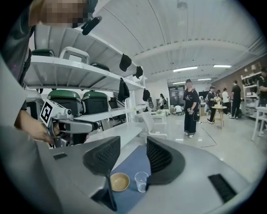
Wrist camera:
The actual distance between the spot at pixel (179, 90) and the spot at pixel (86, 103) is close to 18.8ft.
The distance between the camera and the spot at pixel (144, 135) comes out to 5.8ft.
Measured from the camera, the spot at pixel (144, 97) is 4.6ft away.
Seen from the camera, the spot at pixel (142, 103) lies at a depth of 16.6ft.
In this image, the depth of the spot at pixel (86, 103) is roughly 1.8ft.
Of the spot at pixel (154, 146) and the spot at pixel (98, 87), the more distant from the viewpoint is the spot at pixel (98, 87).
The estimated depth of the spot at pixel (179, 90) from the camera is 14.3ft.
